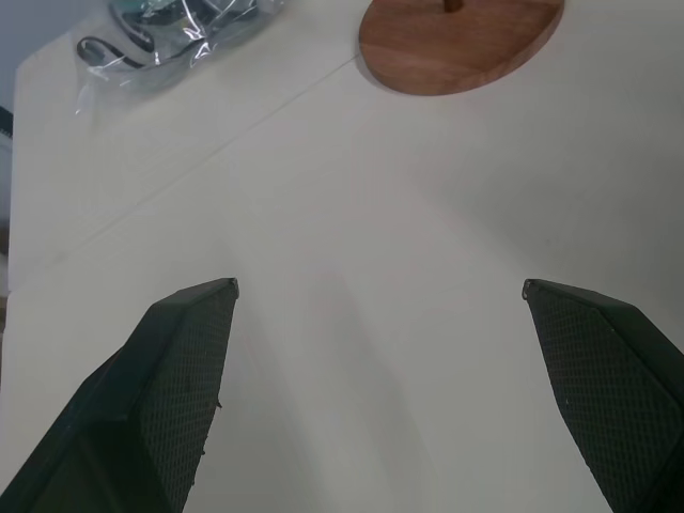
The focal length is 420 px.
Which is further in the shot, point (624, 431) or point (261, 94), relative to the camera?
point (261, 94)

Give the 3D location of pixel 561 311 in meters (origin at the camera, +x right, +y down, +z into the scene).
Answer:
(0.045, 0.011, 0.087)

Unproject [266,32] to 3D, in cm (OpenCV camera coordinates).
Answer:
(-7.4, -22.2, 41.3)

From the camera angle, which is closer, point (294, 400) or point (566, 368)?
point (566, 368)

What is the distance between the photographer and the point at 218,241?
1.028ft

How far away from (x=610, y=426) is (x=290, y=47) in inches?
15.96

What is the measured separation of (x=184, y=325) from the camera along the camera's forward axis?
0.07 metres

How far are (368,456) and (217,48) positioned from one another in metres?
0.40

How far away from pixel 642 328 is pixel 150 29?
0.48m

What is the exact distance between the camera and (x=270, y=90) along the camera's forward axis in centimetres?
37.6

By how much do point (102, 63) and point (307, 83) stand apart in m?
0.23

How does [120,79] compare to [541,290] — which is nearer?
[541,290]

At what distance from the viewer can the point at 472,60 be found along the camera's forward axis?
29.2cm

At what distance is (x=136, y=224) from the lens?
0.35 m

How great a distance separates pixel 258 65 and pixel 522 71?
237 millimetres

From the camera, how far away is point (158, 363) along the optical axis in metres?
0.06

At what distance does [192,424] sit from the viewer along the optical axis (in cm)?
7.2

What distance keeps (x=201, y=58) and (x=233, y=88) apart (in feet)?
0.21

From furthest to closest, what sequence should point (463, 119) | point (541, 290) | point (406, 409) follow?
point (463, 119)
point (406, 409)
point (541, 290)

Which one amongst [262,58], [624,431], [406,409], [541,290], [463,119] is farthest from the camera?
[262,58]

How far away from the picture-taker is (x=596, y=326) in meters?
0.07

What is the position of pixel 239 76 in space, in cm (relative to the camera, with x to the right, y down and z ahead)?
(-9.7, -17.2, 39.9)

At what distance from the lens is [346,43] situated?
37.0 cm
